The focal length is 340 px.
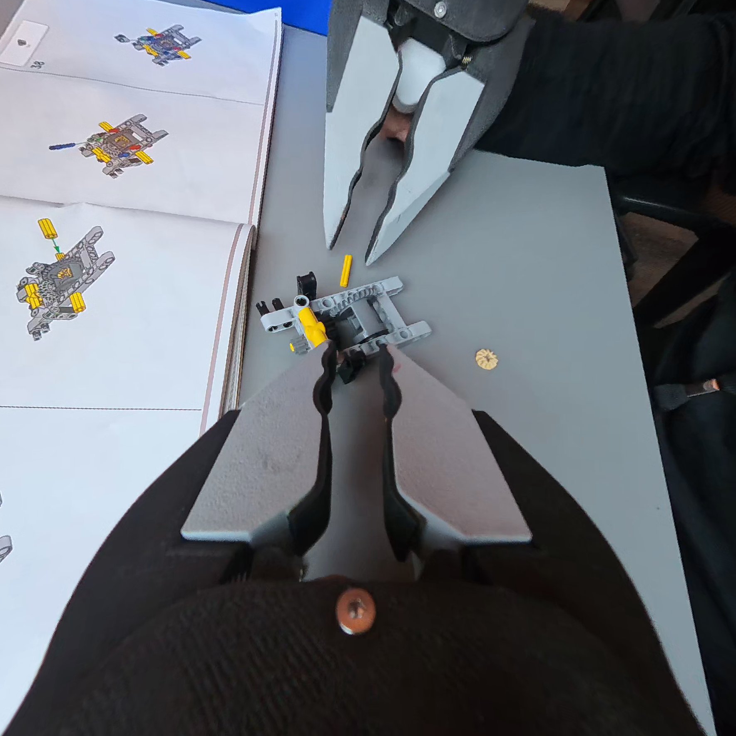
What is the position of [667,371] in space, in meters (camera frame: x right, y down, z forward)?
(0.216, 0.003, 0.248)

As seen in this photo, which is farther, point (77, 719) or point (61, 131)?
point (61, 131)

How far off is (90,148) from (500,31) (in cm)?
24.4

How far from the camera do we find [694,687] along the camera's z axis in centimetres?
14.4

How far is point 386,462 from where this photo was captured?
7.9 cm

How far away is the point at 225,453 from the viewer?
0.261 feet

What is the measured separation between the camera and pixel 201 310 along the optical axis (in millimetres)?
165

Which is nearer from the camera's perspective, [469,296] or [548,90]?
[469,296]

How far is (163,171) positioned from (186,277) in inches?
3.87

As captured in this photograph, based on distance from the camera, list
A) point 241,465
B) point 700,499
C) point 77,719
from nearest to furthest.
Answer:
point 77,719 → point 241,465 → point 700,499

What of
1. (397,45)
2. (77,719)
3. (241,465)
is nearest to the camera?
(77,719)

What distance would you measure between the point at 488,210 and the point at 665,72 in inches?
6.54

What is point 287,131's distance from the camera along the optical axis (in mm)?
259

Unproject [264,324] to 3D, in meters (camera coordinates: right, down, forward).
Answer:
(-0.052, -0.021, 0.168)

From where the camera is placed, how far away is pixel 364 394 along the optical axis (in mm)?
177

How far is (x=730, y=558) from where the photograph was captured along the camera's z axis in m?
0.190

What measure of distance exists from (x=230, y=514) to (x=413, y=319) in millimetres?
160

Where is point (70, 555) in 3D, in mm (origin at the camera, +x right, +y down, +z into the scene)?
(-113, 72, 122)

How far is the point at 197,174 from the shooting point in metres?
0.220

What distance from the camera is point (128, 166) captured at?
0.212 metres

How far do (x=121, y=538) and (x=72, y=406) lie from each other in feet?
0.390

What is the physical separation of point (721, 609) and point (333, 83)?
356 millimetres

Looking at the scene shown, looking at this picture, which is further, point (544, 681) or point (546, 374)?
point (546, 374)
